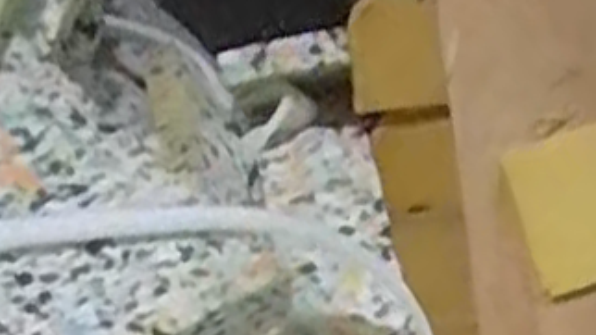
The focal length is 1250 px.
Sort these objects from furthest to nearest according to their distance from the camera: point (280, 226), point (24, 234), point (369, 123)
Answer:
point (369, 123) → point (280, 226) → point (24, 234)

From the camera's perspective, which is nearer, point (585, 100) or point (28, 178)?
point (28, 178)

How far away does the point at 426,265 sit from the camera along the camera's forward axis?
1308 millimetres

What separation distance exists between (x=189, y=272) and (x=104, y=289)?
0.204 ft

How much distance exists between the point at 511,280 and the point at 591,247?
3.17 inches

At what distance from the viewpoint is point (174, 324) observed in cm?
85.5

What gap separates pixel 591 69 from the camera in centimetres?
119.0

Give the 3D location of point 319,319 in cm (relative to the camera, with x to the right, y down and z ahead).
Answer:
(1.8, 12.8, 105.0)

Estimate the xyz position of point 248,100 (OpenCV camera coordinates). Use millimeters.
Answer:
(-52, -70, 1321)

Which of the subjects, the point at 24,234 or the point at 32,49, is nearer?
the point at 24,234

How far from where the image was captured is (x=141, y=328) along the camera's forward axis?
2.818 feet

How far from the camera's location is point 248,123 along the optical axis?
136.9cm

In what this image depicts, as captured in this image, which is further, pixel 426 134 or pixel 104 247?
pixel 426 134

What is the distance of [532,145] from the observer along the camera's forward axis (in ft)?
3.877

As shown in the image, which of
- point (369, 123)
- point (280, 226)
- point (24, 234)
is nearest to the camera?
point (24, 234)

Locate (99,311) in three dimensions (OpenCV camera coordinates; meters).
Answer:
(-0.140, 0.101, 0.873)

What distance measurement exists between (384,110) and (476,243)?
0.529 feet

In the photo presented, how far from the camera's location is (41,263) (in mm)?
896

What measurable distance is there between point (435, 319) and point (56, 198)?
0.513 m

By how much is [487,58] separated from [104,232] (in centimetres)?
43.1

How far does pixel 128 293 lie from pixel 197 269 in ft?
0.174

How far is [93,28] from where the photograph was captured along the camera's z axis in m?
1.424

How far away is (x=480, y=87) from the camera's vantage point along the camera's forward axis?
1177 mm
